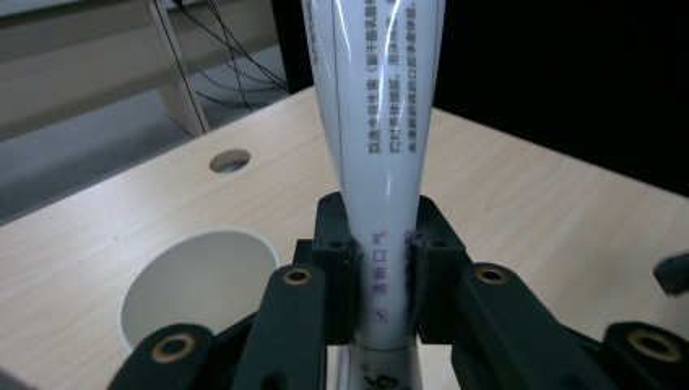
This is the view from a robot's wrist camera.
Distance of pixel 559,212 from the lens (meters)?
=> 0.313 meters
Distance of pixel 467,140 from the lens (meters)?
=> 0.411 meters
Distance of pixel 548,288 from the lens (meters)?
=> 0.258 meters
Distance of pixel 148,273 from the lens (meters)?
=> 0.177 meters
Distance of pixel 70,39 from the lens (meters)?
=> 1.223 meters
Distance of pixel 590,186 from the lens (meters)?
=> 0.334 meters
